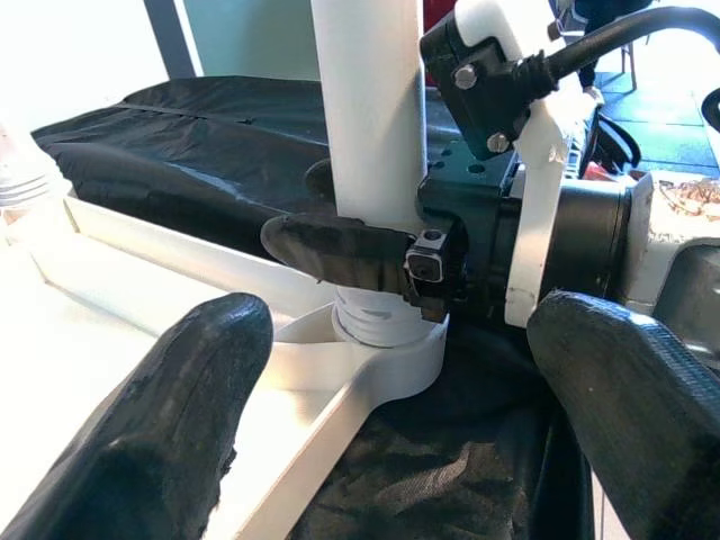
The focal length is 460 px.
Roughly how far is pixel (388, 74) from pixel (578, 297) in the actual scene?
Options: 86 mm | 185 mm | 848 mm | 396 mm
Answer: 86 mm
closest to cam between pixel (578, 297) and pixel (388, 74)?
Options: pixel (388, 74) | pixel (578, 297)
Answer: pixel (578, 297)
What's the distance from my viewpoint to pixel (397, 492)?
Options: 167 mm | 250 mm
Answer: 167 mm
What's the range from the camera to pixel (342, 341)?
Options: 370 mm | 191 mm | 719 mm
Answer: 191 mm
From where the camera sits, does pixel (403, 494) lie nearer than pixel (215, 252)?
Options: No | Yes
Answer: Yes
Work out how far pixel (332, 267) is from the camera's viewpoint.
Options: 238 mm | 161 mm
Answer: 161 mm
